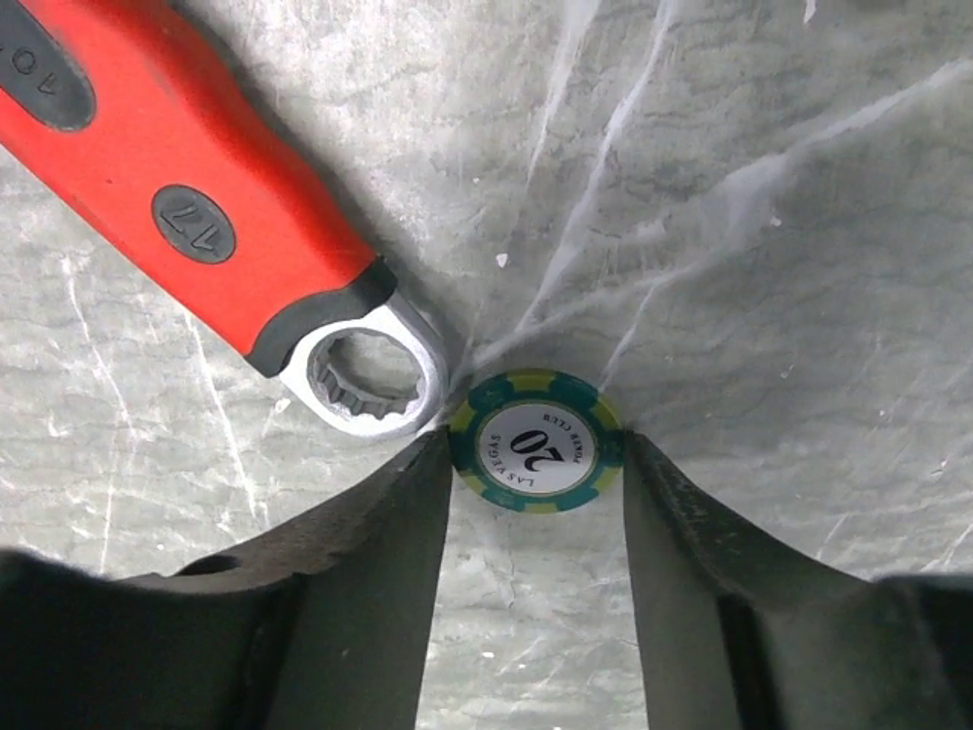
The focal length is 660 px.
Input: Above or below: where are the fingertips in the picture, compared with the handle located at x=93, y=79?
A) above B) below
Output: B
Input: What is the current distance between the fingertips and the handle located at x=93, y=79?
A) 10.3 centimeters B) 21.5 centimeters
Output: A
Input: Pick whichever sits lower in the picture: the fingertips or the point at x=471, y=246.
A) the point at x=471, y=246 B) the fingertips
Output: B
